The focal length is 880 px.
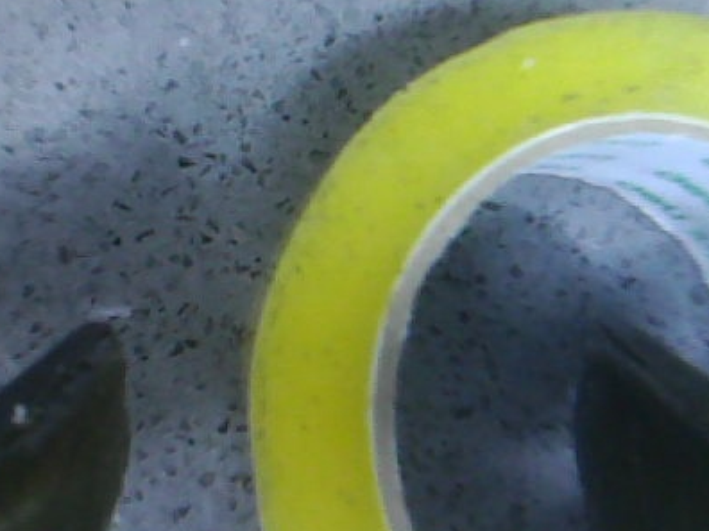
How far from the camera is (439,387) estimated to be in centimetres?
15.9

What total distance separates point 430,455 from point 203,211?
0.058 meters

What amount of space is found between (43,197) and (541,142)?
85 millimetres

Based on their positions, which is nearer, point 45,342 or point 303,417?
point 303,417

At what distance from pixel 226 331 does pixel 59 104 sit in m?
0.049

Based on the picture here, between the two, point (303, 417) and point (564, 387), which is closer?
point (303, 417)

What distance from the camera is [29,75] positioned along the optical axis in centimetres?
14.9

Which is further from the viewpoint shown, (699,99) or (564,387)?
(564,387)

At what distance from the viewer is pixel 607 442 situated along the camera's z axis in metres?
0.109

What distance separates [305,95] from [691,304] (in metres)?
0.082

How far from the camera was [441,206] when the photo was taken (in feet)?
0.367

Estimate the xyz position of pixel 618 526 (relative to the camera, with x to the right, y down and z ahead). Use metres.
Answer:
(0.031, 0.030, 0.107)

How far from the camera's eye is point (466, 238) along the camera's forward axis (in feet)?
0.527

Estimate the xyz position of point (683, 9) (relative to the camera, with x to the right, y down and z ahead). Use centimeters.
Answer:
(6.4, -5.0, 16.8)

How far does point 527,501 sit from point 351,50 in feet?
0.282

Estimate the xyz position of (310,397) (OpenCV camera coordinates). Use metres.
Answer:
(-0.005, 0.016, 0.110)

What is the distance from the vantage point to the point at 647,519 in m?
0.099

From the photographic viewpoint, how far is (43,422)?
8.8 centimetres

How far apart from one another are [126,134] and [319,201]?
0.052 metres

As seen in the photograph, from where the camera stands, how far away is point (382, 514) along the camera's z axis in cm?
10.9

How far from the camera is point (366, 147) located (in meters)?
0.116
